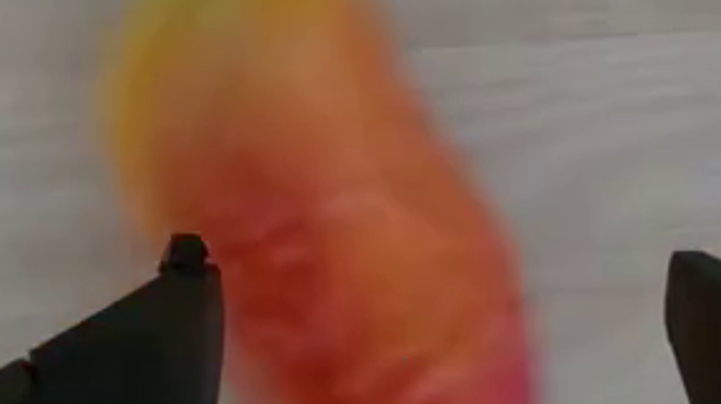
The z-distance from the camera to the longer red-orange fruit at (x=340, y=357) is twelve centimetres.
Measured in 3D, the distance from the longer red-orange fruit at (x=340, y=357) to the spot at (x=199, y=244) is three centimetres.
Measured from the camera, the closer of the spot at (x=162, y=347) and the spot at (x=199, y=244) is the spot at (x=162, y=347).
The spot at (x=388, y=257) is at a depth of twelve centimetres.
